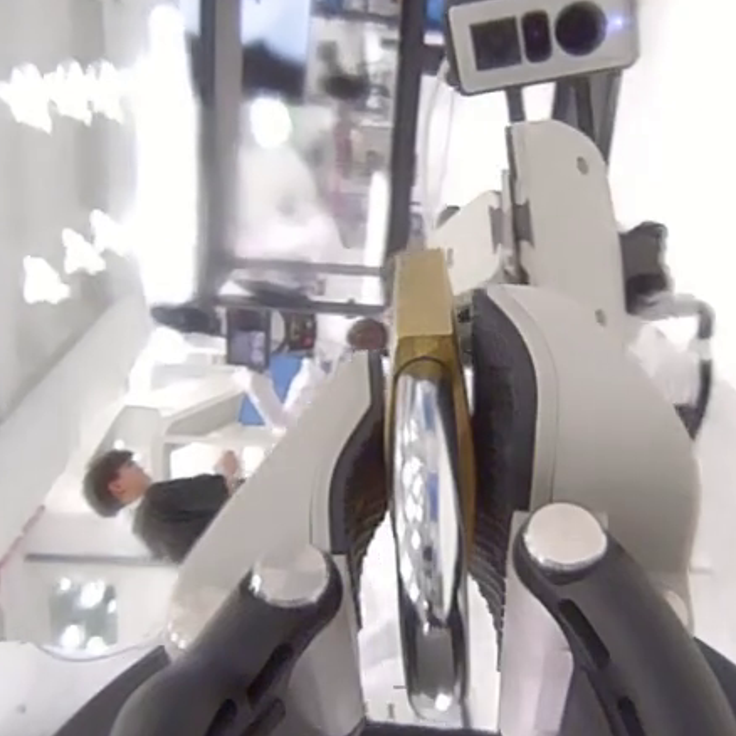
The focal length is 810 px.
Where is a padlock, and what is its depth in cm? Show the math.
Position in the image: (422, 372)
Edge pixels: (391, 480), (473, 477)
Span in the image = sqrt((473 - 391)**2 + (480 - 477)**2) = 82 px
Actual span ~ 1.1 cm
Depth = focal length * actual span / span in the image = 810 * 1.1 / 82 = 10.9 cm
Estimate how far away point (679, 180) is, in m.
0.62
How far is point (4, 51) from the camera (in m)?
5.07
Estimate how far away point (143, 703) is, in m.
0.08
